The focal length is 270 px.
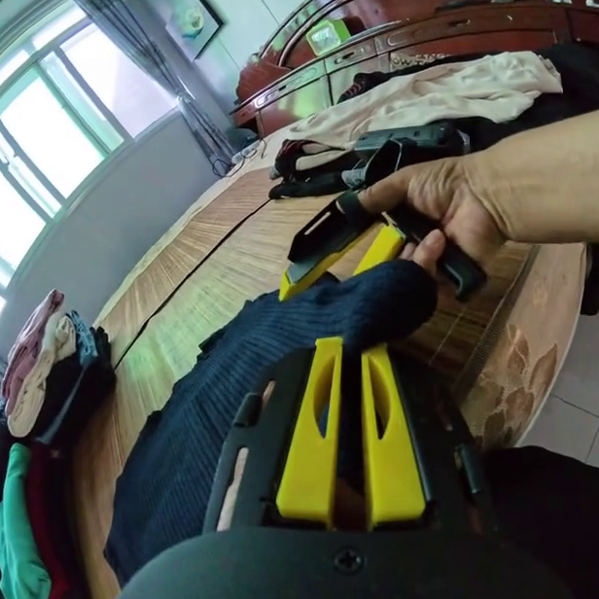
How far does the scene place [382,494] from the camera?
55mm

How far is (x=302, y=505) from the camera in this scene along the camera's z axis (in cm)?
5.5

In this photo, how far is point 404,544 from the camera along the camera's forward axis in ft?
0.123

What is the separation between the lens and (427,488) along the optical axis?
0.175 feet

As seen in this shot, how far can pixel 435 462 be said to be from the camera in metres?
0.060

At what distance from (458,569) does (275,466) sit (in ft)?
0.173

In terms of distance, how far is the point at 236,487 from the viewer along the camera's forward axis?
0.063m

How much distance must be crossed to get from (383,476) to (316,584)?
3.4 cm

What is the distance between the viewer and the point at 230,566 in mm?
38

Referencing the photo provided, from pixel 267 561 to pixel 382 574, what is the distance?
0.076 feet

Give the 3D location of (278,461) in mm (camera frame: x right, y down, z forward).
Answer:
(-7, 44, 68)

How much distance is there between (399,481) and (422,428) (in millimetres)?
20

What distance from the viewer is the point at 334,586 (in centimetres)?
3.2

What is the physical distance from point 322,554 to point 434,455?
42 mm

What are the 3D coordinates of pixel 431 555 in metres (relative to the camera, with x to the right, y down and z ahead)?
(0.024, 0.050, 0.034)

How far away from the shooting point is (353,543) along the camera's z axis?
0.040 m

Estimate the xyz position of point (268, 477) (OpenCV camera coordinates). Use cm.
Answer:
(-1.0, 4.6, 6.3)
